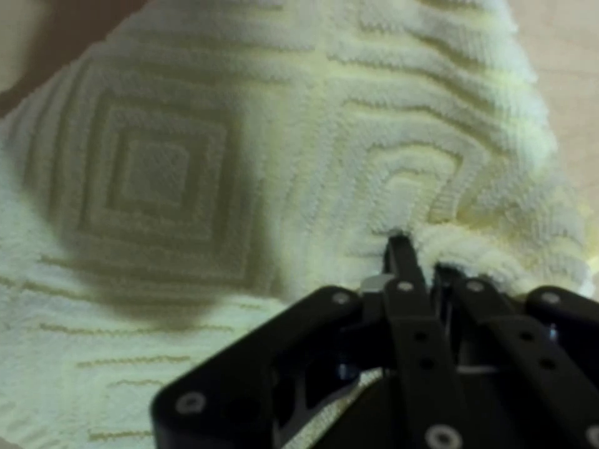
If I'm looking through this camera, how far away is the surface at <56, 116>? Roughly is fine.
Close to 0.16 metres.
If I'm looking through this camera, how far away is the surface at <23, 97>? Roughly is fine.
Close to 0.17 metres.
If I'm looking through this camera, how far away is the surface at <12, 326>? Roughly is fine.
Close to 0.17 metres.
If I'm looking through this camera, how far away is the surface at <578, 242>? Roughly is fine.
Close to 0.14 metres.
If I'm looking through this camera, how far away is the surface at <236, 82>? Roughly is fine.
Close to 0.15 metres.
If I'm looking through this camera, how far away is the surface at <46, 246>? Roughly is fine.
Close to 0.17 metres.
